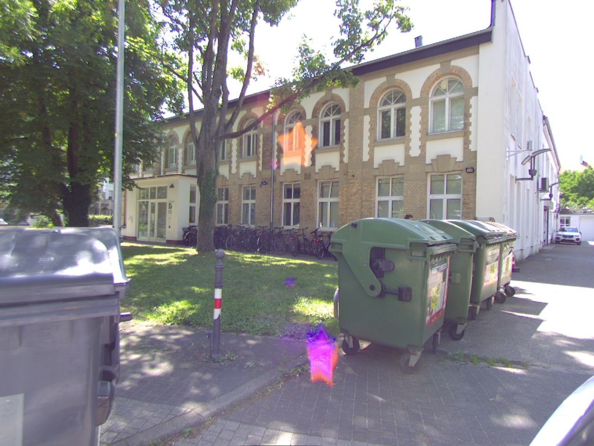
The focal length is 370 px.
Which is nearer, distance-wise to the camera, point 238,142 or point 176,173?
point 238,142

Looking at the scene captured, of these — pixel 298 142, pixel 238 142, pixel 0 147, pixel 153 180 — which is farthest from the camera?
pixel 153 180

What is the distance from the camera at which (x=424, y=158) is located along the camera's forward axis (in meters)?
14.1

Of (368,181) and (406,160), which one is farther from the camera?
(368,181)

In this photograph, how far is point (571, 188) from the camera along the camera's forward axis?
265 feet

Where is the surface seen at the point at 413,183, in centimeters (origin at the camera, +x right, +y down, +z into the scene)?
(444, -146, 1427)

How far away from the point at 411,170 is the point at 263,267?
7.82 metres

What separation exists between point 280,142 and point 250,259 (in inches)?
343

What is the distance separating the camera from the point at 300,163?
1747 centimetres

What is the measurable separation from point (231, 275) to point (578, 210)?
7644 cm

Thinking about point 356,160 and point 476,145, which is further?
point 356,160

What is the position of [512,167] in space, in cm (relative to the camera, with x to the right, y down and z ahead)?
(774, -192, 1360)

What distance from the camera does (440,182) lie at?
14422mm

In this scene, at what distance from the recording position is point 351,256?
377 cm

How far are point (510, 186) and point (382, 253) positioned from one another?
11.8 m

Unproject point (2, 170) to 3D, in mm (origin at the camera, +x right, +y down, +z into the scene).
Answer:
(-9934, -1684, 11952)

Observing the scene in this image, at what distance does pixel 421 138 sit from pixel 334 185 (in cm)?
449

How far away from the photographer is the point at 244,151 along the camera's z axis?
20348 millimetres

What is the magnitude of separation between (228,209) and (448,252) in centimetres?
1724

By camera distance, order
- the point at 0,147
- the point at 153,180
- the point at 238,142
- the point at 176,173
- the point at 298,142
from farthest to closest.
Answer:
1. the point at 176,173
2. the point at 153,180
3. the point at 238,142
4. the point at 298,142
5. the point at 0,147

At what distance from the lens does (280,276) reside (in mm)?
7949

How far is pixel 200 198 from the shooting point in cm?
1282

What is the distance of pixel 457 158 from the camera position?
43.8ft
